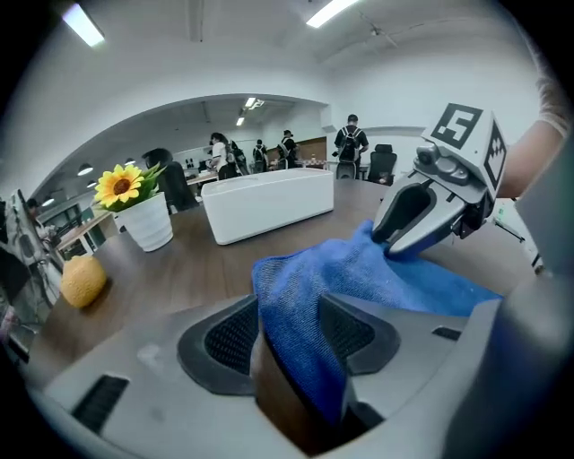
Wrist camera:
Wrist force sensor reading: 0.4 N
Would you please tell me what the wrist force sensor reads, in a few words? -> 0.4 N
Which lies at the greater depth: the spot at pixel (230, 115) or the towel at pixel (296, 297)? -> the spot at pixel (230, 115)
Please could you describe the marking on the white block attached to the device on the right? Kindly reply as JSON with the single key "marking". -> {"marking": "black and white square marker"}
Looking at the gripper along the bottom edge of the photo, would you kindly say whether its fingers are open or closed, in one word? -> open
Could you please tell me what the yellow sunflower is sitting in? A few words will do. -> a white pot
